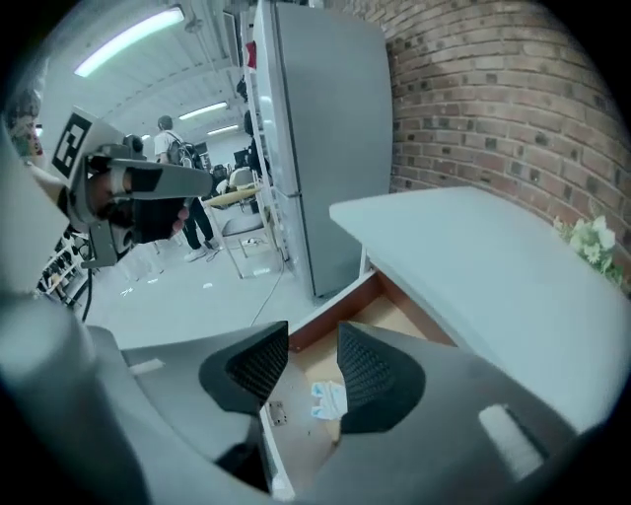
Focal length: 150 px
**distance camera point x=282, y=356**
8.7 cm

**Depth order question: does point x=300, y=196 come after point x=388, y=213 going away from the camera? Answer yes or no.**
yes

**Can you measure the open drawer at pixel x=395, y=321 to point x=305, y=166?**
57.0 cm

